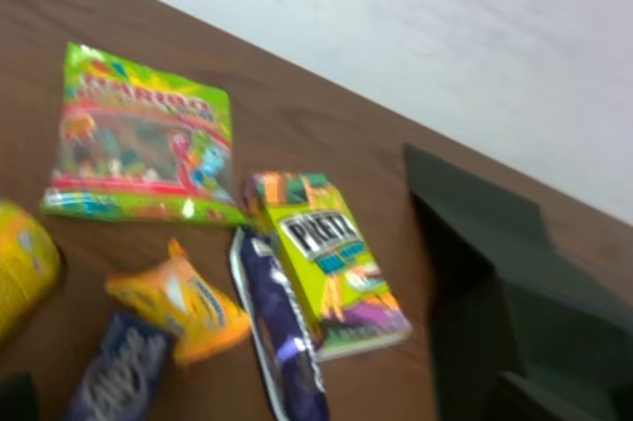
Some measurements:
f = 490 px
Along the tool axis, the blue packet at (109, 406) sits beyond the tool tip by 0.104 metres.
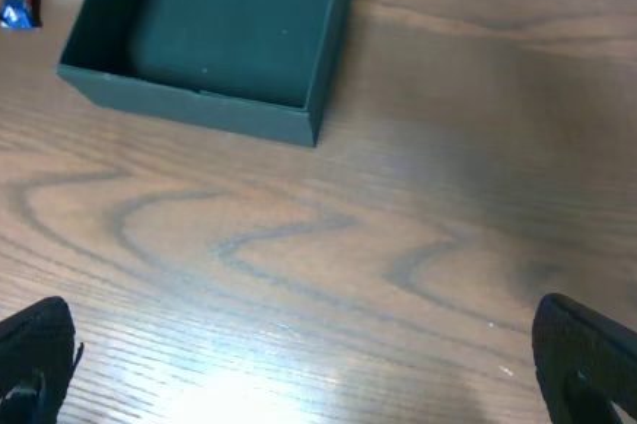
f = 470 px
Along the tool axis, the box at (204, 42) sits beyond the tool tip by 0.369 metres.
